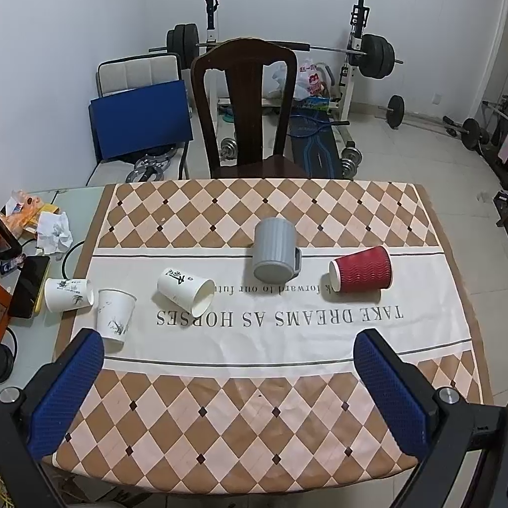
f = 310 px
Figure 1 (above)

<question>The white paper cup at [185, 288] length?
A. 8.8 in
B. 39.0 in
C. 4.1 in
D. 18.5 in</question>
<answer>C</answer>
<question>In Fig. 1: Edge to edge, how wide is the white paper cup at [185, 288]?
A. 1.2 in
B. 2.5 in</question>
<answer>B</answer>
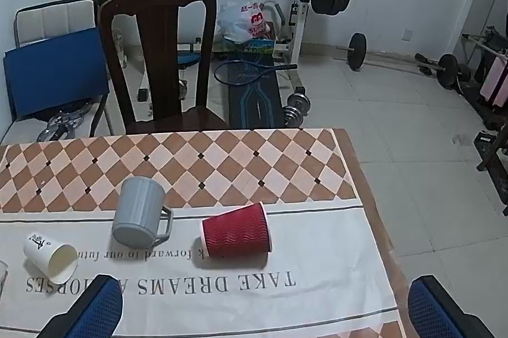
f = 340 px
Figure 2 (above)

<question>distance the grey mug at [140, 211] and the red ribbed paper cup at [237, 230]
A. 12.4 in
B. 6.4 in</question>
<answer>B</answer>
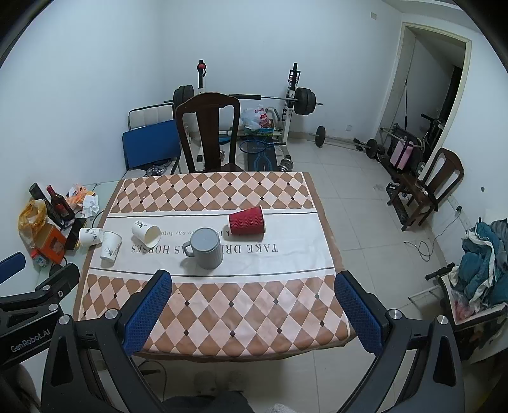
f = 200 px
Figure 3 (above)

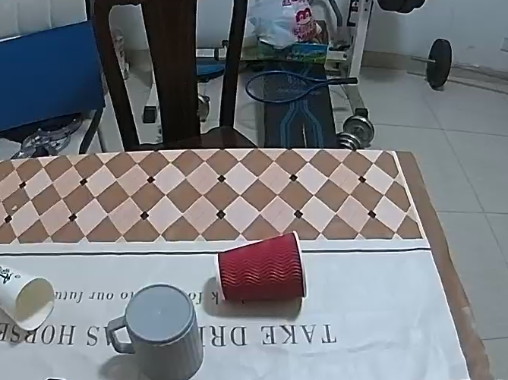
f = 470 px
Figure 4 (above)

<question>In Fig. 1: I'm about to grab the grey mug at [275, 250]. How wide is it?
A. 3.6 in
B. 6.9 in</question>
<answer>A</answer>
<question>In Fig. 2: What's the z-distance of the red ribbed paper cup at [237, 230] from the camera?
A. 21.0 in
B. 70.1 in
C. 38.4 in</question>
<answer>A</answer>
